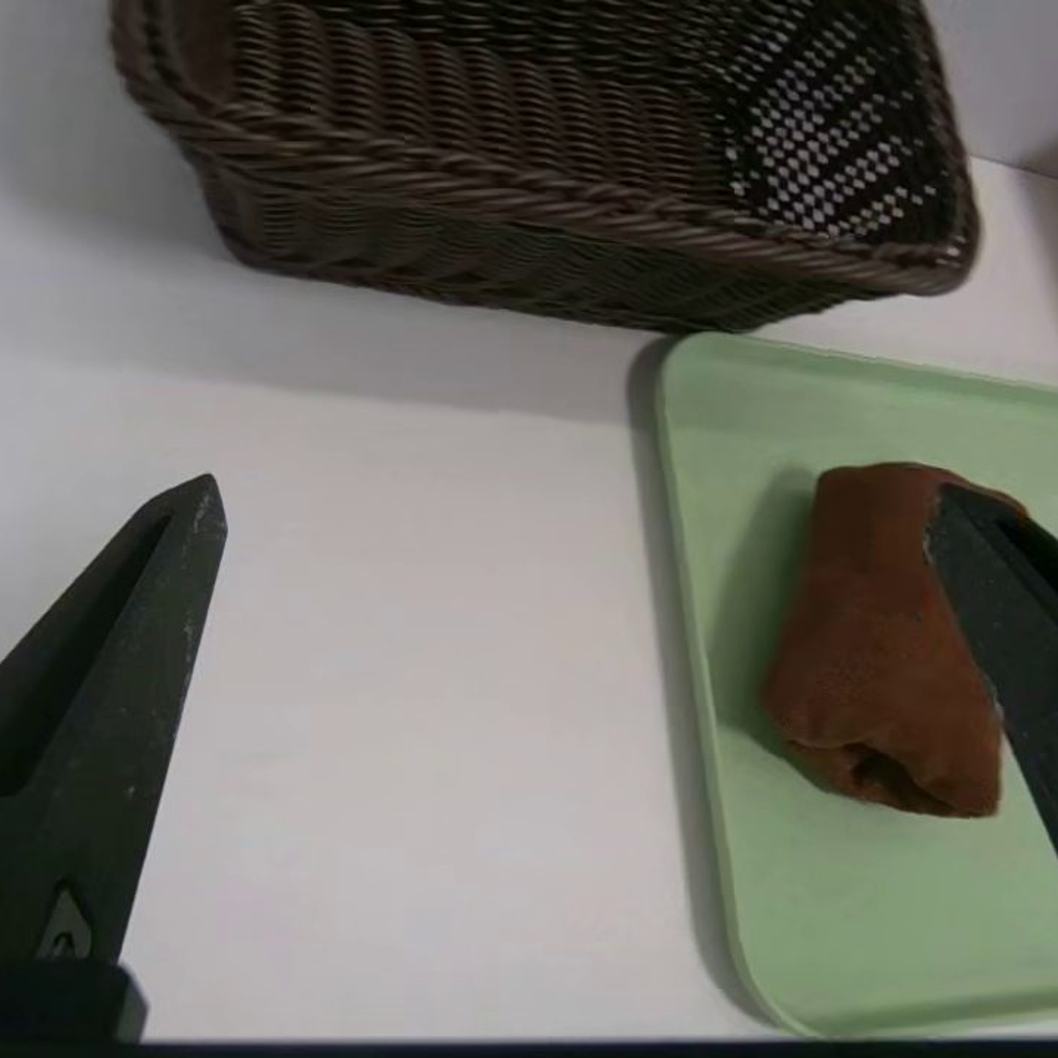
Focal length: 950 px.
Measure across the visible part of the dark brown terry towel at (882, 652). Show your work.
Actual size ≈ 12.2 cm
Opposite edges: (882, 465), (882, 802)
Apparent size = 802 - 465 = 337 px
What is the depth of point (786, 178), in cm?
41.7
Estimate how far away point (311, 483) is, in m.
0.326
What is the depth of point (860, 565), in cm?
32.9
